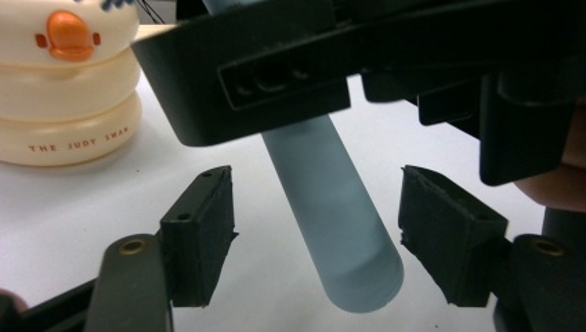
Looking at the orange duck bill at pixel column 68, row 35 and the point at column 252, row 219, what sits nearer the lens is the orange duck bill at pixel column 68, row 35.
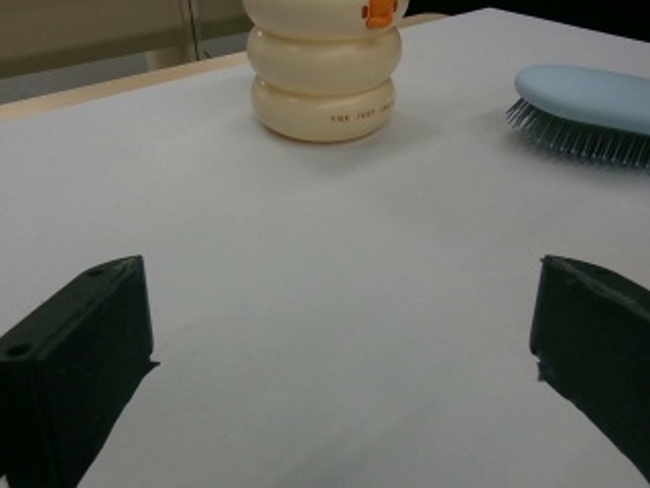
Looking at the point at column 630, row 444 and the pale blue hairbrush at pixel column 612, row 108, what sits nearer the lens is the point at column 630, row 444.
